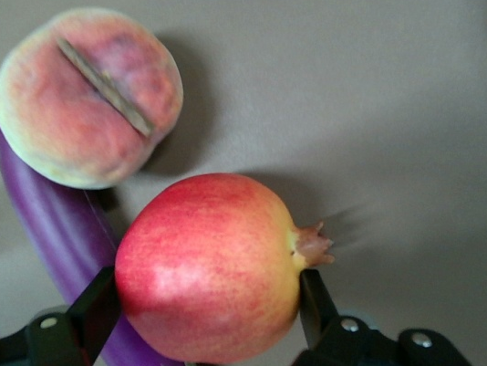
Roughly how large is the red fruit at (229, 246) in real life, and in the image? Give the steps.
True span ≈ 7.7 cm
Endpoints: (160, 353), (268, 189)
Apparent span = √((268 − 160)² + (353 − 189)²) = 196 px
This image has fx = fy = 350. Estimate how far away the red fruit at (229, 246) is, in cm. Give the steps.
Distance = focal length × true span ÷ apparent span = 350 × 7.7 ÷ 196 = 13.8 cm
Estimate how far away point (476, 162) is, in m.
0.166
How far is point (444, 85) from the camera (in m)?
0.168
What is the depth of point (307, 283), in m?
0.136
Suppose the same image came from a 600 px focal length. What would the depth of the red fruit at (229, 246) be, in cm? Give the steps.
Distance = focal length × true span ÷ apparent span = 600 × 7.7 ÷ 196 = 23.6 cm
